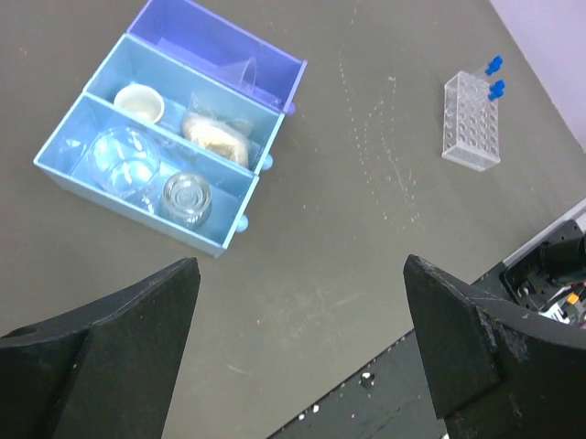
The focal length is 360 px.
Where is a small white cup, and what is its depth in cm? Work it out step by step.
Location: (139, 100)
Opposite edges: (121, 90), (164, 111)
Span in pixels = √((164 - 121)² + (111 - 90)²) = 48 px
Real span ≈ 4.4 cm
Distance from the camera = focal length × real span / span in pixels = 360 × 4.4 / 48 = 33.0 cm
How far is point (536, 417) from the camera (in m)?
0.07
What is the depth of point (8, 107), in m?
0.35
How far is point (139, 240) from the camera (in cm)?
35.7
